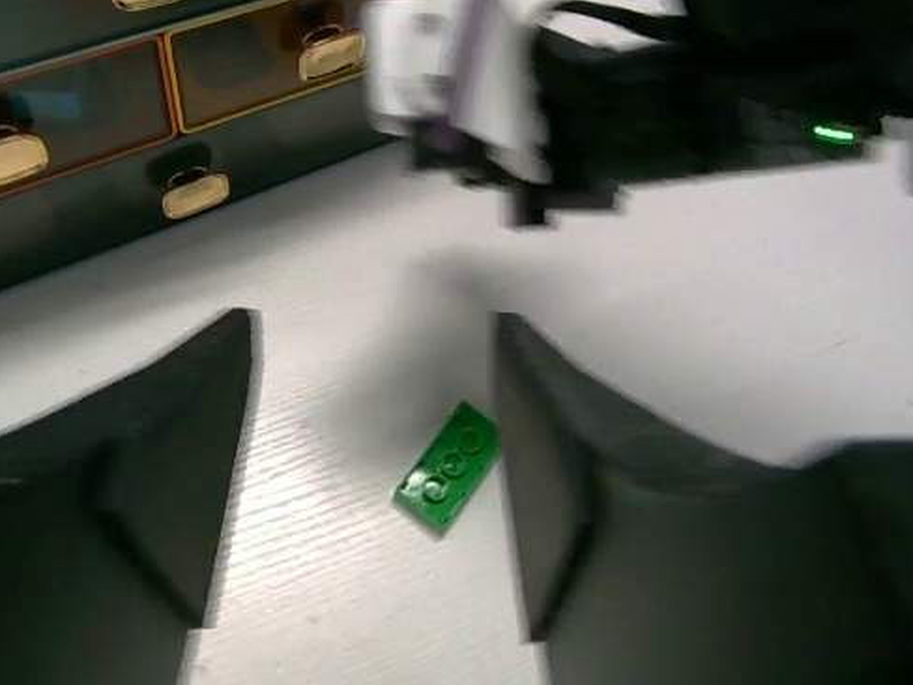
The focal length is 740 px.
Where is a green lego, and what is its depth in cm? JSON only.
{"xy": [434, 491], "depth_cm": 38.3}
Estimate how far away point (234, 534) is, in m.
0.365
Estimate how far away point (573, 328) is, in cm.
45.4
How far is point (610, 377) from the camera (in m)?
0.440
